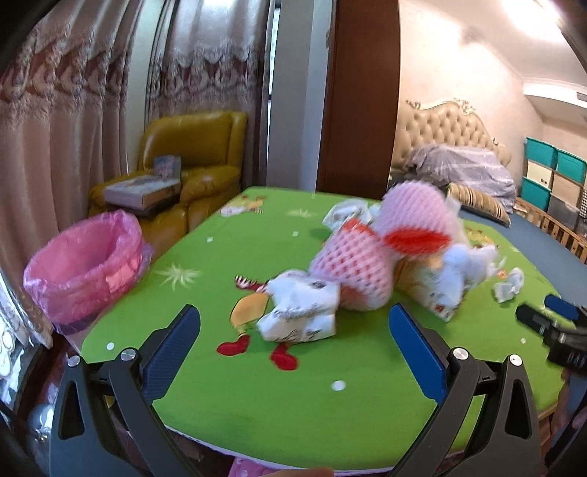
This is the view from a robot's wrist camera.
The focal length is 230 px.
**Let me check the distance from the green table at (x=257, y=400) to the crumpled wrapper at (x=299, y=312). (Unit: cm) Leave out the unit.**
8.3

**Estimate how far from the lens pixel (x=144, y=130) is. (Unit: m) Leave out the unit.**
1.402

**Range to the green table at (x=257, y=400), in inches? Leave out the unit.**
5.7

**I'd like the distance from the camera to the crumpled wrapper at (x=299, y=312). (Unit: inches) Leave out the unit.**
7.3

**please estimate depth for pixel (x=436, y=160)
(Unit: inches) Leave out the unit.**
56.6

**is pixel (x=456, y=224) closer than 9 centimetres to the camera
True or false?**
False.

